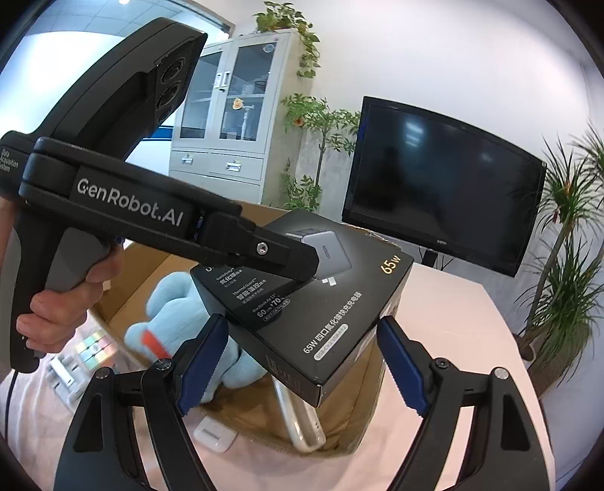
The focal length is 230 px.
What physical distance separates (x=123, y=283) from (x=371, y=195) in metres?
1.049

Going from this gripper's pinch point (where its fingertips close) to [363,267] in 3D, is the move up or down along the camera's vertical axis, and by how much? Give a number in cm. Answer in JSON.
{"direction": "up", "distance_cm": 2.6}

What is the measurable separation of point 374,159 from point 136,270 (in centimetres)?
103.4

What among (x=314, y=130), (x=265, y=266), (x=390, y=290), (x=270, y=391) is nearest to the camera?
(x=265, y=266)

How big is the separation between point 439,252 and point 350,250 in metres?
1.205

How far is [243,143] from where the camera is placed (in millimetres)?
1125

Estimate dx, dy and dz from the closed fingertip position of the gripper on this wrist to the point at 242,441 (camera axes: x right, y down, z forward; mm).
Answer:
(-67, 180, 58)

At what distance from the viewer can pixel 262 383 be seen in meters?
0.235

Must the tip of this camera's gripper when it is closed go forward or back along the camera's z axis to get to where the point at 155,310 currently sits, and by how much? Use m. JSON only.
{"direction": "forward", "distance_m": 0.106}

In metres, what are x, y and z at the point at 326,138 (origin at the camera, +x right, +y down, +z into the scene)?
(0.147, -0.630, 1.201)

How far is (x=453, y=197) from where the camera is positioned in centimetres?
90.4

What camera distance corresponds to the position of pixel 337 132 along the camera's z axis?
47.40 inches

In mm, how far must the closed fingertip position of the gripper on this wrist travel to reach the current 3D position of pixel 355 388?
200

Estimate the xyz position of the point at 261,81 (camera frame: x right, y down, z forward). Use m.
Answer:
(-0.217, -0.923, 1.015)

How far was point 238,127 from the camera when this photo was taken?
1135 millimetres

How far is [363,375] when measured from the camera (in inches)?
10.44

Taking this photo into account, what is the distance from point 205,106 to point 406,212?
4.381 ft

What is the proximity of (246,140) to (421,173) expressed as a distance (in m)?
0.903

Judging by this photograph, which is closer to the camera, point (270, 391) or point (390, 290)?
point (390, 290)

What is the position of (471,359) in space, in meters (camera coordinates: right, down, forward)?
(0.368, 0.237, 0.355)

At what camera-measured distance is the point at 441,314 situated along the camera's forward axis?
0.501 m

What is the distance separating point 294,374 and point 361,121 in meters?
1.130

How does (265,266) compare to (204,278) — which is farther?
(204,278)

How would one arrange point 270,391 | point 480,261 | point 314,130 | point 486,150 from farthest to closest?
1. point 314,130
2. point 480,261
3. point 486,150
4. point 270,391

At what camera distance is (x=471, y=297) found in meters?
0.602

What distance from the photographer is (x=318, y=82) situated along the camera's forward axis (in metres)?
1.149
